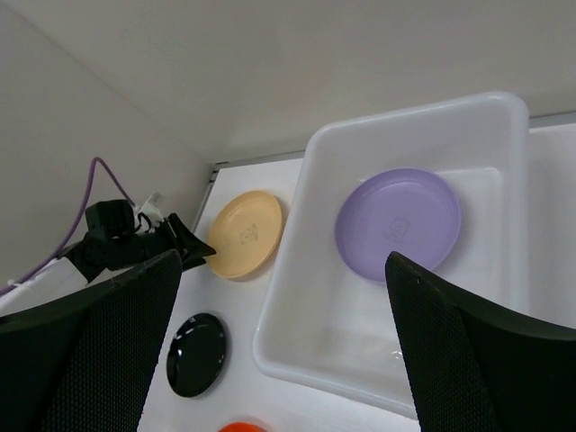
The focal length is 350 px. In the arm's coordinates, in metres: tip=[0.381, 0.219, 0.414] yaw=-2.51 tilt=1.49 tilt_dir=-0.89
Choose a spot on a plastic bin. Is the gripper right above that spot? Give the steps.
Plastic bin: pixel (325, 337)
Spot straight below the gripper: (472, 387)
Error right in the picture ≈ -0.191 m
Error up in the picture ≈ 0.086 m
Picture right, in the arm's axes = (cos(yaw), sin(yaw)) = (cos(-2.51), sin(-2.51)) = (-0.807, -0.590)
Picture up, in the arm's axes = (-sin(yaw), cos(yaw)) = (0.590, -0.807)
Move = error right × picture right + error up × picture up = -0.191 × (-0.807, -0.590) + 0.086 × (0.590, -0.807) = (0.205, 0.043) m
Target = tip + move = (0.381, 0.219) + (0.205, 0.043) = (0.586, 0.262) m
Length of the move = √(0.205² + 0.043²) = 0.209 m
Lined up (within 0.02 m)? 0.209 ≥ 0.02, so no
